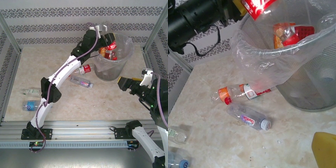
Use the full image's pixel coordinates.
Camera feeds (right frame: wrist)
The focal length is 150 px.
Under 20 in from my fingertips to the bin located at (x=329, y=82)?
Yep
